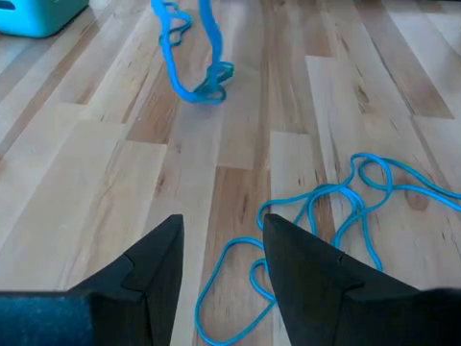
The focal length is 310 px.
Moving forward 0.2 metres along where it's aimed, does the hand stay short of the teal basket at pixel x=34, y=18?
yes
What is the lateral distance, with direction, from the gripper tips to the teal basket at pixel x=34, y=18? Reply in plain English.
I need to move sideways to line up with the teal basket at pixel x=34, y=18, and the move is 0.208 metres to the left.
In the wrist image, what vertical offset does the teal basket at pixel x=34, y=18 have from the end effector's pointing axis? Reply in plain English.
Measured in the wrist cam image, the teal basket at pixel x=34, y=18's vertical distance from the end effector's aim line is 0.106 metres up.
